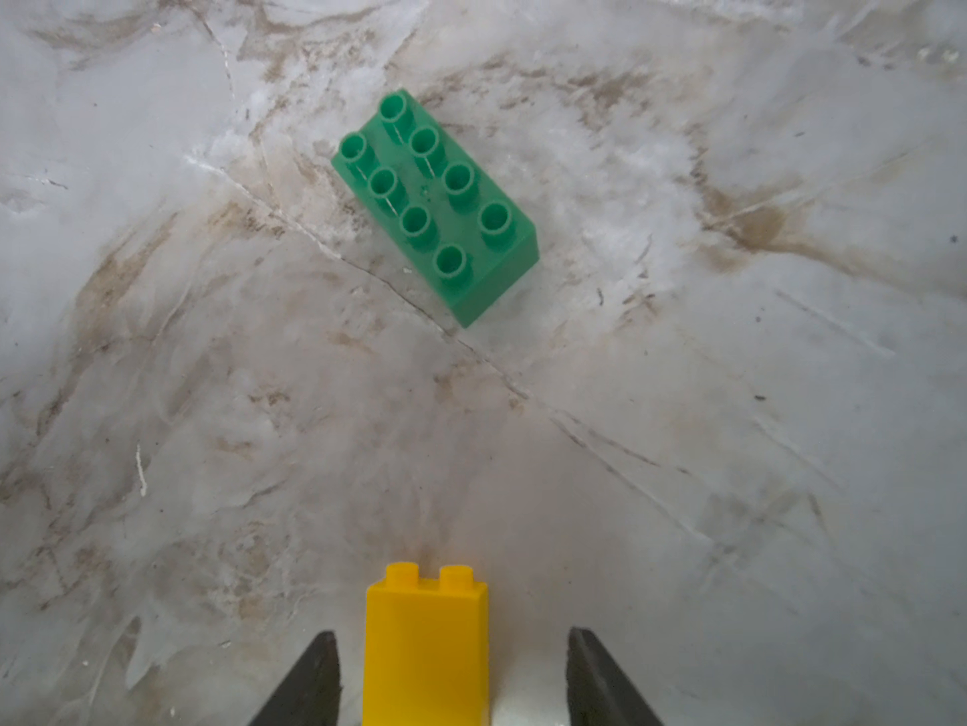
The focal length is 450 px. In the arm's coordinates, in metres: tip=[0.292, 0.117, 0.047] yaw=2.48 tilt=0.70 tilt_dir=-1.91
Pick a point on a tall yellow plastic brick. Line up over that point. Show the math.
Tall yellow plastic brick: at (426, 706)
Spot straight below the gripper: (479, 629)
Error right in the image ≈ -0.014 m
Error up in the image ≈ -0.018 m
Image right, in the arm's axes = (cos(yaw), sin(yaw)) = (cos(2.48), sin(2.48)) = (-0.789, 0.614)
Image up, in the arm's axes = (-sin(yaw), cos(yaw)) = (-0.614, -0.789)
Move = error right × image right + error up × image up = -0.014 × (-0.789, 0.614) + (-0.018) × (-0.614, -0.789) = (0.022, 0.006) m
Goal = tip + move = (0.292, 0.117) + (0.022, 0.006) = (0.314, 0.123) m
Distance to move = √(0.022² + 0.006²) = 0.023 m
Lined up to begin with (within 0.02 m)? 0.023 ≥ 0.02, so no
